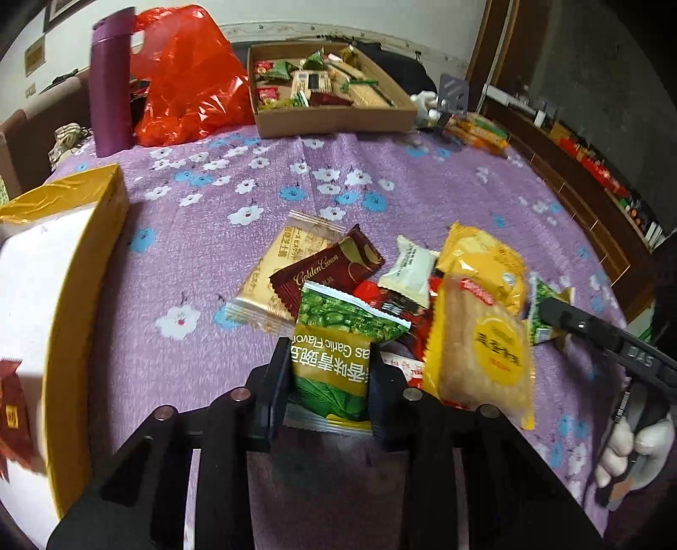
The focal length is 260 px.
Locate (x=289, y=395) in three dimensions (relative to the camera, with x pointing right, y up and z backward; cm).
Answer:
(-1.5, -4.7, -9.6)

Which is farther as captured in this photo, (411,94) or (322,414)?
(411,94)

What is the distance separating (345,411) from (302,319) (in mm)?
43

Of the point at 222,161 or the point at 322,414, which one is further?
the point at 222,161

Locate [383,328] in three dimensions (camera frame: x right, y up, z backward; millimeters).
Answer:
(24, -22, -108)

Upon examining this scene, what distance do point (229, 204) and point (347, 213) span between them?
0.098m

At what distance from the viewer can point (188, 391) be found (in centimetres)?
11.2

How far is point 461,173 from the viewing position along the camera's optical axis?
0.297m

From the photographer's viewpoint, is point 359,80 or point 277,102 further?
point 359,80

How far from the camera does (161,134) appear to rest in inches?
9.52

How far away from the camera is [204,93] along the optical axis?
24.9 centimetres

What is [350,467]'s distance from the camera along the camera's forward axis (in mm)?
100

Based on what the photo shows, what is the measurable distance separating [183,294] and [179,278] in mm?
14

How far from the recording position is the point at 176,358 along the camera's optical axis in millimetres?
120

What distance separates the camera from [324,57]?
37.1 centimetres

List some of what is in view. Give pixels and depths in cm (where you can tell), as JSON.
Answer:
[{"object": "red plastic bag", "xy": [191, 76], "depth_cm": 22.2}, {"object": "green pea snack packet", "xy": [334, 339], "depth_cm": 10.3}, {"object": "cardboard tray", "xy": [339, 121], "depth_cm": 26.7}, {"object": "gold box", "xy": [72, 262]}, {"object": "clear yellow-labelled pastry packet", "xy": [482, 351]}, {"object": "purple flask", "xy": [108, 85]}]

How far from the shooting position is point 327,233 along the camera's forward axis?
0.182 metres

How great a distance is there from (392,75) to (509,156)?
1.127m
